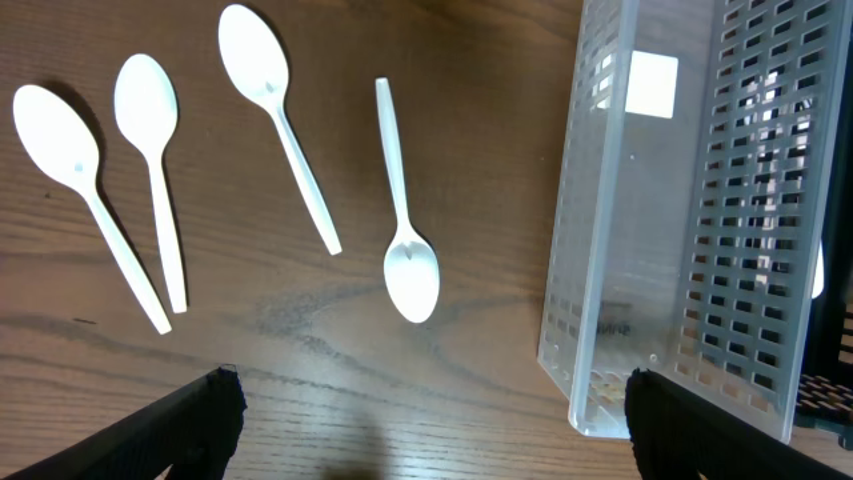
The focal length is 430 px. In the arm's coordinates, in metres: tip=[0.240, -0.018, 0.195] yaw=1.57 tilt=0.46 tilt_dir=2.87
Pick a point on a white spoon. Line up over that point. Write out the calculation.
White spoon: at (409, 258)
Going straight down, the gripper lands at: (389, 286)
Offset right in the image ≈ 0.014 m
Offset up in the image ≈ 0.020 m
Image right, in the arm's axes = (cos(yaw), sin(yaw)) = (cos(1.57), sin(1.57)) = (0.001, 1.000)
Image up, in the arm's axes = (-sin(yaw), cos(yaw)) = (-1.000, 0.001)
Move = offset right × image right + offset up × image up = 0.014 × (0.001, 1.000) + 0.020 × (-1.000, 0.001) = (-0.020, 0.014) m
Goal = tip + move = (0.240, -0.018) + (-0.020, 0.014) = (0.220, -0.004) m
Length of the move = √((-0.020)² + 0.014²) = 0.024 m
Lined up already (within 0.02 m)? 0.024 ≥ 0.02, so no
